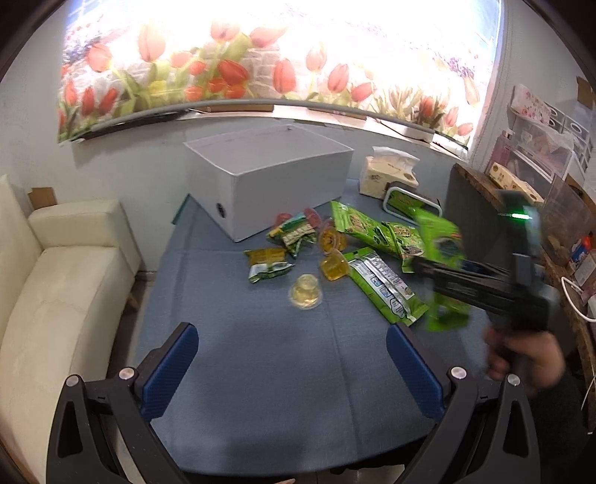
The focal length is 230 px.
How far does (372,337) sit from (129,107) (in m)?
0.75

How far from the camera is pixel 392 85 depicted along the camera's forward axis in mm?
482

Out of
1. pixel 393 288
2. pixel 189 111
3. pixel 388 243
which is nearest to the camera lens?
pixel 393 288

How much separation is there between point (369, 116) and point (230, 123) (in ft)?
1.31

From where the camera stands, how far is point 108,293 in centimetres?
58.8

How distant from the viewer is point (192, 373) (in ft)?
0.70

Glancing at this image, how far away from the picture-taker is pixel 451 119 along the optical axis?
56.7 centimetres

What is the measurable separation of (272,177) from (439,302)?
27.7cm

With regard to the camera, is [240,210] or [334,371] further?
[240,210]

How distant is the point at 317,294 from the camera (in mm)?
308

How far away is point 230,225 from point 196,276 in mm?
95

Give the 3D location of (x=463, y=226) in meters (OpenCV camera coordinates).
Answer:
(0.820, -0.151, 0.879)

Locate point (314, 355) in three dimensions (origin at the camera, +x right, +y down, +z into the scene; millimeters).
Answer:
(24, 116, 252)

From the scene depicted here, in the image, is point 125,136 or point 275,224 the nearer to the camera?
point 275,224

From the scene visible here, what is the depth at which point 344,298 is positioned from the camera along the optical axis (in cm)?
31.5

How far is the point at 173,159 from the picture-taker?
1.927 feet

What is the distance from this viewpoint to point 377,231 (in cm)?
39.6

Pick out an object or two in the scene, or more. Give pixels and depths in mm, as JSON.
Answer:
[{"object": "blue table", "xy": [261, 354], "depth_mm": 245}, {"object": "white box", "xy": [272, 190], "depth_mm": 347}, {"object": "tissue pack", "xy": [389, 175], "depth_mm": 479}]
